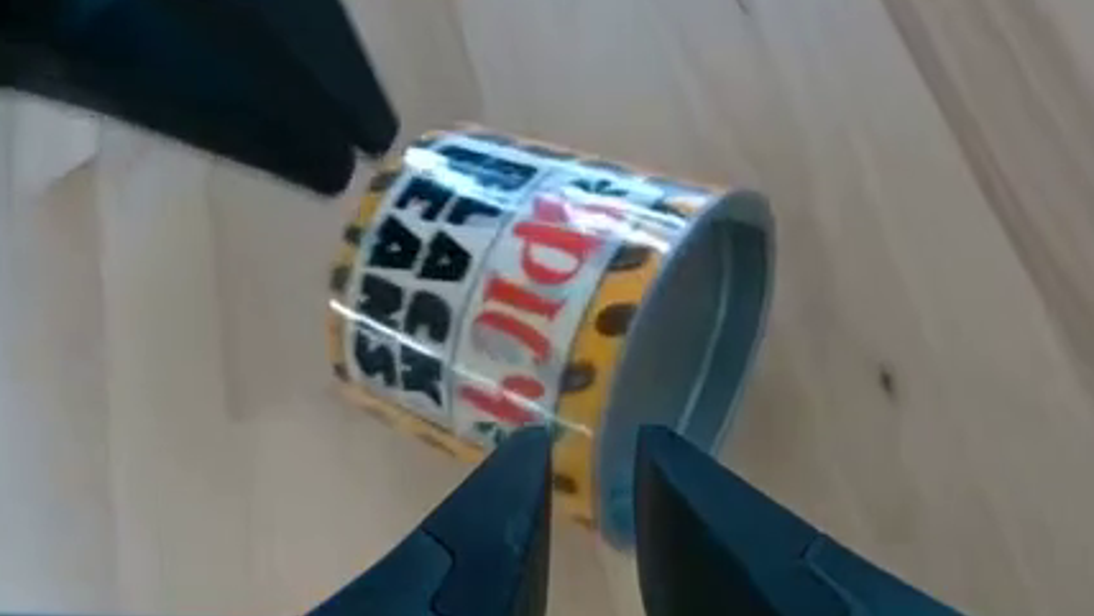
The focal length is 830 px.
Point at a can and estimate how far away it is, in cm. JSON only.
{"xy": [550, 282], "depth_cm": 12.4}
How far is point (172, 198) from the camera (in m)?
0.265
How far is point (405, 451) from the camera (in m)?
0.200
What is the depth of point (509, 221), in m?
0.132
